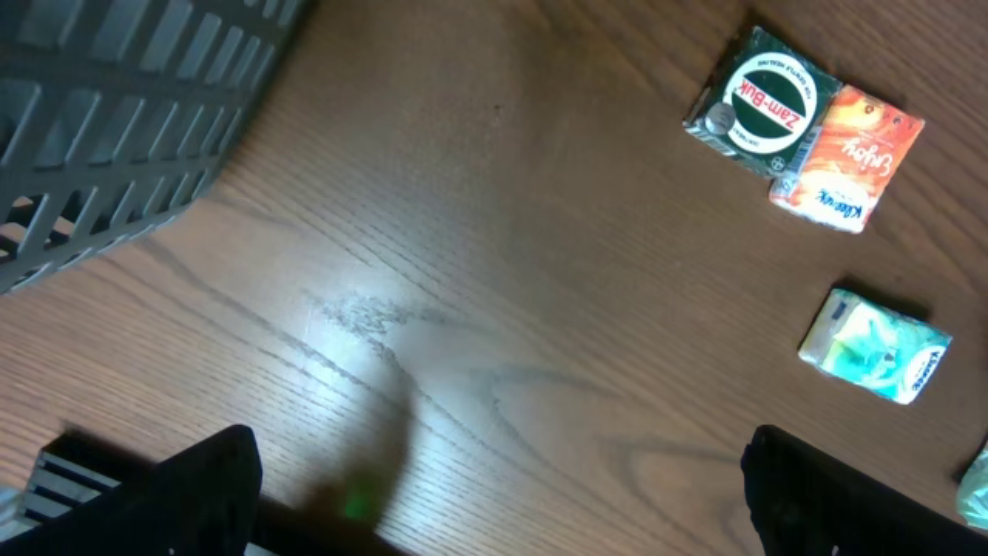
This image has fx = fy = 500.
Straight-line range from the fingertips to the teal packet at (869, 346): 32.7 cm.
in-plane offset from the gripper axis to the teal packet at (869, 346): 23.8 cm to the right / 10.6 cm down.
